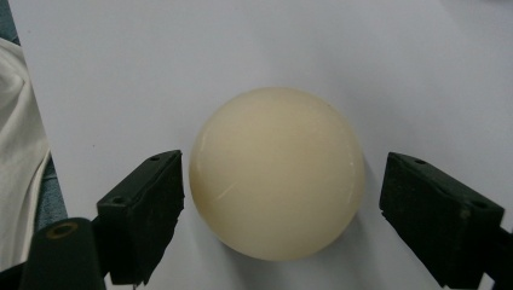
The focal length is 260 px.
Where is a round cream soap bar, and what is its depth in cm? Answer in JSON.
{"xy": [276, 167], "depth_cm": 9.3}
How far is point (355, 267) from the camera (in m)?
0.12
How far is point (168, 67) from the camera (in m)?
0.14
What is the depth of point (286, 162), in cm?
9.3
